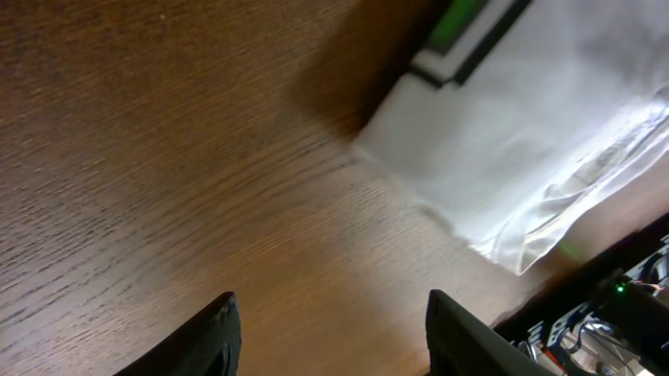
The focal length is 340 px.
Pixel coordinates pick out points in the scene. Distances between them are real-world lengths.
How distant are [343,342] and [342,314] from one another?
0.036 m

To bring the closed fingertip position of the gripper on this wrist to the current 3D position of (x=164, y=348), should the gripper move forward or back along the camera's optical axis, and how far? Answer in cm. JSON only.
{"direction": "back", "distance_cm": 3.1}

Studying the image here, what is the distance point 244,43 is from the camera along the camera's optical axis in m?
0.135

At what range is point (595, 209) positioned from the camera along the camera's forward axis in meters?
0.358

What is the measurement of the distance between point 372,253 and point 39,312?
18.2cm

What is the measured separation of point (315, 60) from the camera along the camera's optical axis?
0.150m

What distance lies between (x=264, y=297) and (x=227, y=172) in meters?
0.092

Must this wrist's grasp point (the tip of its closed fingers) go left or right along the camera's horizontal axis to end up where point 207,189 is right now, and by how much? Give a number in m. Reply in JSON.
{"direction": "left", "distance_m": 0.059}

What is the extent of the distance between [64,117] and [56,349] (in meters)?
0.123

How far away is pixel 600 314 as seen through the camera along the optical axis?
0.427 m

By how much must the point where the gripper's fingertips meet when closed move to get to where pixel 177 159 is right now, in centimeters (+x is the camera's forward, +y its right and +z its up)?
(5.1, -6.8, 4.7)

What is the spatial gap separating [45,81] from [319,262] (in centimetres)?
15.9

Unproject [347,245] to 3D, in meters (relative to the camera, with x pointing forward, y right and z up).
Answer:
(0.220, 0.007, -0.037)

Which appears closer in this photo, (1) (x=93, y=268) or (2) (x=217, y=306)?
(2) (x=217, y=306)

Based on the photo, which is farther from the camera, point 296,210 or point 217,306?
point 296,210

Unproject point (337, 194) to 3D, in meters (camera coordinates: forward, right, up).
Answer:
(0.194, 0.001, -0.003)

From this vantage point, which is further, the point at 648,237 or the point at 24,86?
the point at 648,237

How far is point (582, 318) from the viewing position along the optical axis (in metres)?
0.427

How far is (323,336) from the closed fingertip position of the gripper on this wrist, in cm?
18.5

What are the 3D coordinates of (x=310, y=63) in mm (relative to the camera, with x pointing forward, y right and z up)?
(150, -11, 56)

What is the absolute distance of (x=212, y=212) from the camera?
16.7 centimetres

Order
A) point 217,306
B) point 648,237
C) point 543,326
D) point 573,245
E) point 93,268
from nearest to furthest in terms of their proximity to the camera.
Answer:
point 217,306
point 93,268
point 573,245
point 543,326
point 648,237

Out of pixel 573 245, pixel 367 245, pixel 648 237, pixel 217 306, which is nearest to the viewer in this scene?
pixel 217 306

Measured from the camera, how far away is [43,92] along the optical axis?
11.6 centimetres

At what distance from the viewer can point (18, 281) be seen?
0.472 ft

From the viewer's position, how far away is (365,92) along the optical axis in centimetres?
16.9

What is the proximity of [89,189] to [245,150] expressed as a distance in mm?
65
